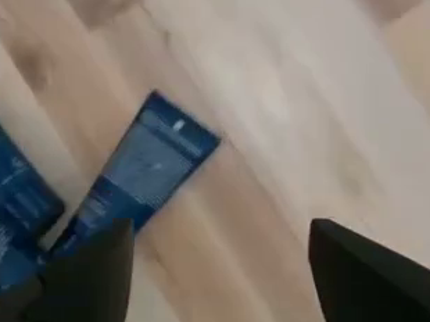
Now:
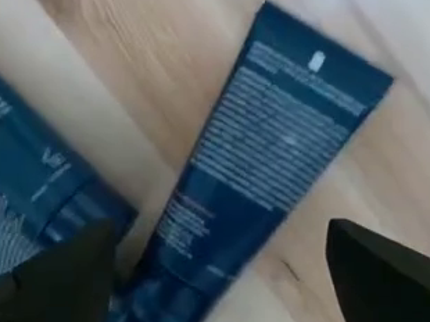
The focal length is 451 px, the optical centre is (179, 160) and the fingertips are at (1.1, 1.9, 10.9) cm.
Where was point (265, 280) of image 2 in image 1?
[141, 259]
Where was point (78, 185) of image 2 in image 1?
[29, 181]
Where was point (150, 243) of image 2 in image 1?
[70, 219]
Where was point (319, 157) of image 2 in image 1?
[176, 178]
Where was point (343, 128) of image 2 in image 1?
[190, 163]
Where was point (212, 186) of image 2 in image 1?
[115, 190]
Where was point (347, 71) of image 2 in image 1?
[195, 133]
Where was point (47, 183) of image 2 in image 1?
[12, 176]
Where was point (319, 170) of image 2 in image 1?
[176, 185]
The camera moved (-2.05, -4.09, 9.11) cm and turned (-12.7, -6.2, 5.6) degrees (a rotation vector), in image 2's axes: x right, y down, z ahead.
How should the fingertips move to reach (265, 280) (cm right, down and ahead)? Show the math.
In image 1: (141, 259)
Lens distortion: small
Corrected for the turn = (141, 259) rotated by (12.7, 6.2, -5.6) degrees = (195, 158)
Disparity in y = 158 − 280 = -122 px
Pixels from centre = 158 − 160 = -2 px
Depth = (focal length × move down − pixels from centre × move ahead) / disparity = (451 × (-4.09) − (-2) × 9.11) / (-122) = (-1844.59 − (-18.22)) / (-122) = -1826.37 / (-122) = 15.0 cm
Right of the camera = (x − centre x) × depth / focal length = (265 − 179) × 15.0 / 451 = 2.9 cm
Down from the camera = (y − centre y) × depth / focal length = (280 − 160) × 15.0 / 451 = 4.0 cm
From the fingertips = (right, down, depth) − fingertips = (2.9, 4.0, 15.0) − (1.1, 1.9, 10.9) = (1.8, 2.1, 4.1) cm
Between the fingers? no
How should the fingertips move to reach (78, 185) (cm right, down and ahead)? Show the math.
In image 1: (29, 181)
Lens distortion: small
Corrected for the turn = (29, 181) rotated by (12.7, 6.2, -5.6) degrees = (78, 93)
Disparity in y = 93 − 185 = -92 px
Pixels from centre = 93 − 160 = -67 px
Depth = (focal length × move down − pixels from centre × move ahead) / disparity = (451 × (-4.09) − (-67) × 9.11) / (-92) = (-1844.59 − (-610.37)) / (-92) = -1234.22 / (-92) = 13.4 cm
Right of the camera = (x − centre x) × depth / focal length = (78 − 179) × 13.4 / 451 = -3.0 cm
Down from the camera = (y − centre y) × depth / focal length = (185 − 160) × 13.4 / 451 = 0.7 cm
From the fingertips = (right, down, depth) − fingertips = (-3.0, 0.7, 13.4) − (1.1, 1.9, 10.9) = (-4.1, -1.2, 2.5) cm
Between the fingers? no
